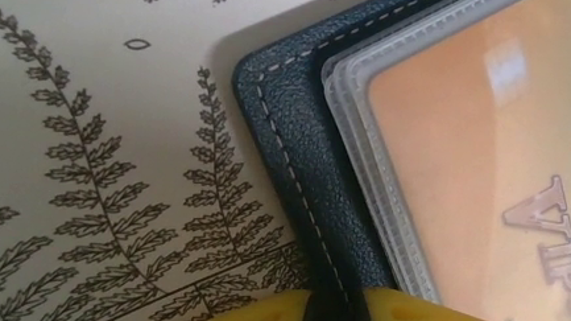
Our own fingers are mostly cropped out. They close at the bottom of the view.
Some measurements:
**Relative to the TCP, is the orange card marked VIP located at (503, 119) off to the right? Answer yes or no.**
yes

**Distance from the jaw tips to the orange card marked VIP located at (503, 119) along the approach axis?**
The orange card marked VIP located at (503, 119) is 1.4 cm ahead.

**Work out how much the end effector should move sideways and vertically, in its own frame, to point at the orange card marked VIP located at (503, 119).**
Aligning the claw with the orange card marked VIP located at (503, 119) in the end effector's frame takes 2.9 cm right and 3.2 cm up.

